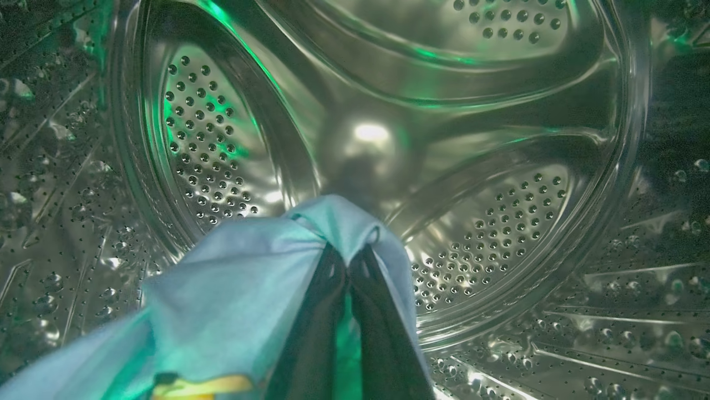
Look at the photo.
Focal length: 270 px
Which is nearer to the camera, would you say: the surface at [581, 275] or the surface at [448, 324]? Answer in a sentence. Of the surface at [581, 275] and the surface at [448, 324], the lower depth value goes to the surface at [581, 275].
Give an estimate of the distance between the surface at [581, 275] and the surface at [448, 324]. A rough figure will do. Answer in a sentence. Measured point to point, the surface at [581, 275] and the surface at [448, 324] are 142 millimeters apart.
